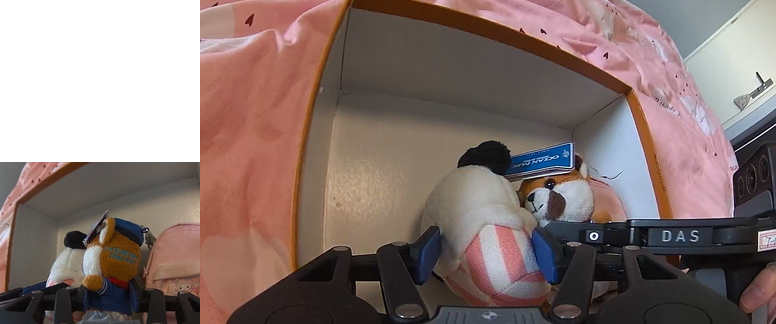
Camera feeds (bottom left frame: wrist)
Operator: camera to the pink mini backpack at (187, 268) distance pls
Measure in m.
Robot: About 0.129 metres
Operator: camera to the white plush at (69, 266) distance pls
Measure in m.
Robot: About 0.185 metres
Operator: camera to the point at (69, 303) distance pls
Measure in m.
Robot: About 0.076 metres
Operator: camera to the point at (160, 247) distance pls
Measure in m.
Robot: About 0.162 metres
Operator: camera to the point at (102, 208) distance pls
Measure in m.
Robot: About 0.281 metres
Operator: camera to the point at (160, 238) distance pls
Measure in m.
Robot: About 0.166 metres
